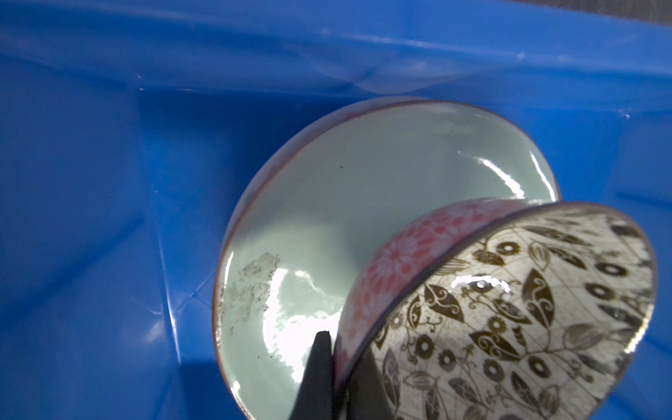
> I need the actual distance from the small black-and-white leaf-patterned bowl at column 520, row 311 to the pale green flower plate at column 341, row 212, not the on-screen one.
9.4 centimetres
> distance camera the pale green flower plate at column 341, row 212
12.9 centimetres
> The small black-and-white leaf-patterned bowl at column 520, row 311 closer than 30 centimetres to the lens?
Yes
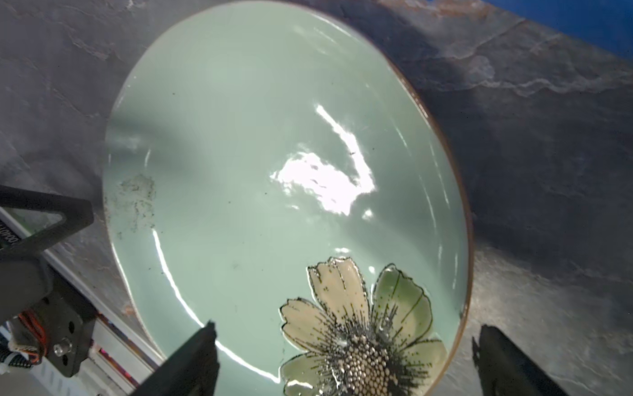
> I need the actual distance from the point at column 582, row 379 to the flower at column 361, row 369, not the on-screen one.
9.4 centimetres
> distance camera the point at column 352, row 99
11.6 centimetres
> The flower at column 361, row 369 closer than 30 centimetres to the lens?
Yes
